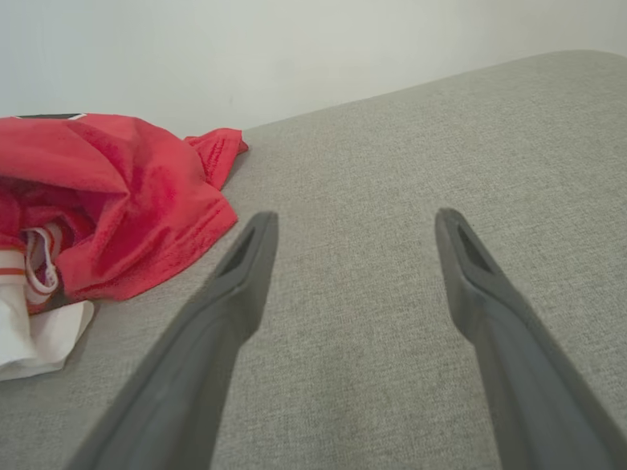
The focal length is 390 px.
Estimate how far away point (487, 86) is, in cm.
39.7
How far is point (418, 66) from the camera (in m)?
0.58
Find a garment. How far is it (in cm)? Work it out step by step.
Pixel: (40, 213)
Opposite edges: (20, 117), (76, 345)
Apparent size = √((76 - 20)² + (345 - 117)²) = 235 px
True size ≈ 13.1 cm
Depth = focal length · true size / apparent size = 390 · 13.1 / 235 = 21.7 cm
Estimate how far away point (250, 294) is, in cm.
8.7
